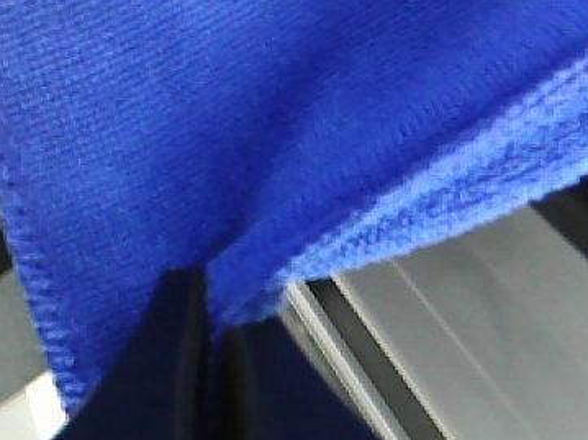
**Question:** Tell me the distance from the viewpoint to the spot at pixel 135,303.
a. 1 centimetre b. 3 centimetres c. 6 centimetres d. 12 centimetres
**Answer:** d

**Question:** what is distance of the spot at pixel 316,305 to the camera
a. 40 centimetres b. 64 centimetres
**Answer:** a

**Question:** Which one is closer to the lens, the spot at pixel 233,306 or the spot at pixel 415,309, in this image?
a. the spot at pixel 415,309 b. the spot at pixel 233,306
**Answer:** b

**Question:** Which of the spot at pixel 18,337 and the spot at pixel 338,378 is at the front, depth-wise?
a. the spot at pixel 338,378 b. the spot at pixel 18,337
**Answer:** b

**Question:** How far is the spot at pixel 578,184 from where the picture was taken?
a. 52 centimetres b. 25 centimetres c. 110 centimetres
**Answer:** b

**Question:** So how far is the spot at pixel 233,306 from the spot at pixel 18,337?
a. 30 centimetres b. 47 centimetres c. 20 centimetres
**Answer:** c

